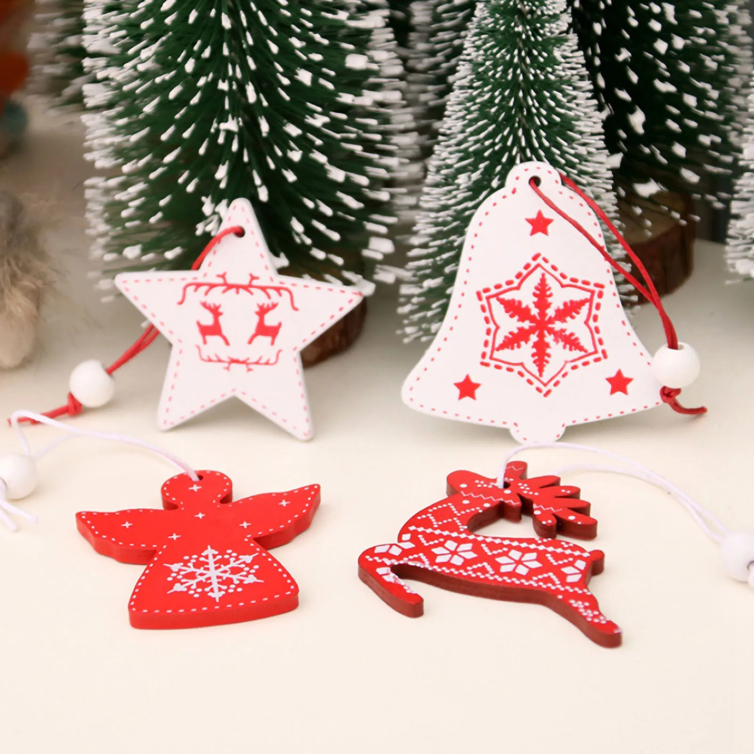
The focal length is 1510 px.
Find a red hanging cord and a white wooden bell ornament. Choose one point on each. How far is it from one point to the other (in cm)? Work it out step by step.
Red hanging cord: at (619, 268), depth ~ 31.8 cm
White wooden bell ornament: at (542, 320), depth ~ 31.9 cm
Difference in the image plane ~ 2.0 cm
Depth difference = 31.9 - 31.8 = 0.1 cm
Straight-line distance = sqrt(difference in the image plane**2 + depth difference**2) = sqrt(2.0**2 + 0.1**2) = 2.0 cm
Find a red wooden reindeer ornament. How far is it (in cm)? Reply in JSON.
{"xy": [497, 556], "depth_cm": 28.0}
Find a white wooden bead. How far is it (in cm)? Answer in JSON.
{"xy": [676, 366], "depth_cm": 31.3}
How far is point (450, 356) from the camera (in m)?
0.320
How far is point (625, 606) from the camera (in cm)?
27.1
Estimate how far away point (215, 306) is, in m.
0.325
